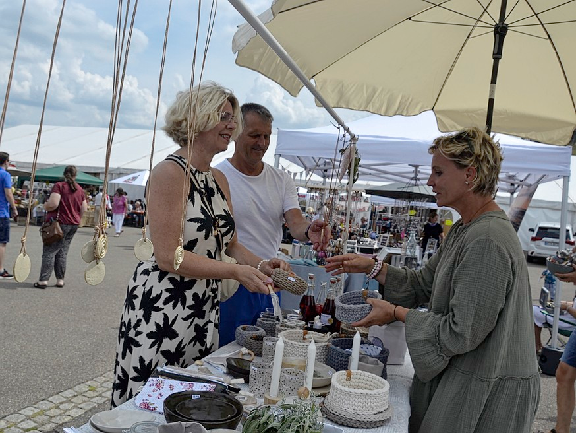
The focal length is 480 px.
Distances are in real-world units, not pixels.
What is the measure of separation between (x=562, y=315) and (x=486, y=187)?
4.78 metres

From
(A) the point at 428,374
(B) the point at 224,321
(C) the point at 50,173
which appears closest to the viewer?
(A) the point at 428,374

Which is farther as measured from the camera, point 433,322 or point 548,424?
point 548,424

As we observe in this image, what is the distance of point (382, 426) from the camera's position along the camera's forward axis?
145 cm

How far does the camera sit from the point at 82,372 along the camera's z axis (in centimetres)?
389

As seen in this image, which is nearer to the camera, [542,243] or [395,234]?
[395,234]

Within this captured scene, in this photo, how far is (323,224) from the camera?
2.78 m

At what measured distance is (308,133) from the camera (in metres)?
5.56

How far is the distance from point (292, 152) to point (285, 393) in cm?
428

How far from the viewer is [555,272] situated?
317 centimetres

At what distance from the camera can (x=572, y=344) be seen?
3279mm

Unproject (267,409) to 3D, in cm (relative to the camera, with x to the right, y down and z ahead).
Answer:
(-5, 46, 114)

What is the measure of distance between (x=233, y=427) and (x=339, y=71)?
247 cm

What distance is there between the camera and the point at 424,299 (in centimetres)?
225

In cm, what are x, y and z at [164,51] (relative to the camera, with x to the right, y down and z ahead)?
(-34, -46, 133)

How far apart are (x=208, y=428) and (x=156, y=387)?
0.37 meters

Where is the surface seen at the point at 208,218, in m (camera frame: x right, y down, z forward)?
(-0.33, 0.01, 2.00)

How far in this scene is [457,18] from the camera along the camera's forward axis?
2.89m

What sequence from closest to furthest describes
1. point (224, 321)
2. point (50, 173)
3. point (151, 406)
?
point (151, 406) → point (224, 321) → point (50, 173)

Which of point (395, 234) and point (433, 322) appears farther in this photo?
point (395, 234)

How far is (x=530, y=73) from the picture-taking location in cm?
323

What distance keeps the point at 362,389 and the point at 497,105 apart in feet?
8.82

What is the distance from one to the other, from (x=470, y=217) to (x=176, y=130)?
122 cm
